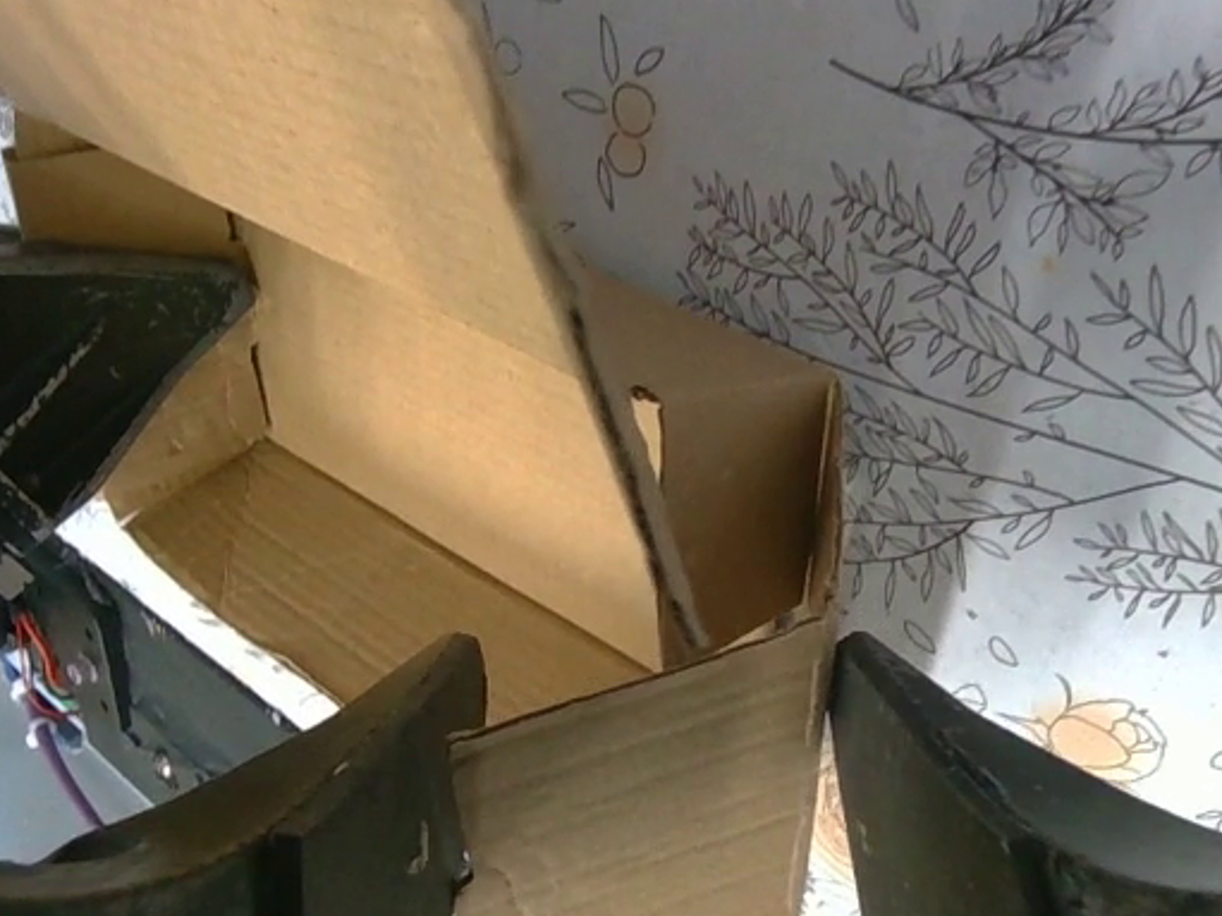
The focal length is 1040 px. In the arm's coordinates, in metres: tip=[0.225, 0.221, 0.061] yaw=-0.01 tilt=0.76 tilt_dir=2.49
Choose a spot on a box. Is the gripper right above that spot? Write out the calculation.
Box: pixel (472, 448)
Where the gripper would land: (657, 648)
Gap right in the image ≈ -0.091 m
Gap up in the image ≈ -0.006 m, ignoring height (the point only appears above the landing spot because of the viewpoint)
Image right, in the arm's axes = (cos(yaw), sin(yaw)) = (cos(-0.01), sin(-0.01)) = (1.000, -0.010)
Image up, in the arm's axes = (-sin(yaw), cos(yaw)) = (0.010, 1.000)
Move = gap right × image right + gap up × image up = -0.091 × (1.000, -0.010) + (-0.006) × (0.010, 1.000) = (-0.091, -0.005) m
Target = tip + move = (0.225, 0.221) + (-0.091, -0.005) = (0.134, 0.216) m
Distance to move = √((-0.091)² + (-0.005)²) = 0.091 m
Lined up (within 0.02 m)? 0.091 ≥ 0.02, so no
